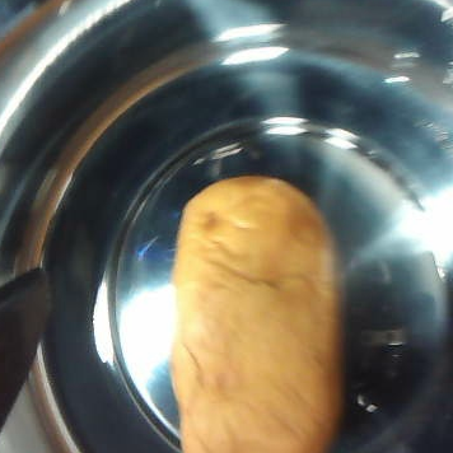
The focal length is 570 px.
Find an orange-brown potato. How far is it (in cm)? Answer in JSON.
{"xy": [256, 345], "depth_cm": 15.4}
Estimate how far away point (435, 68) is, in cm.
16.5
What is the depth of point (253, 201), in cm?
17.1
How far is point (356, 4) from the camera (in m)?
0.163
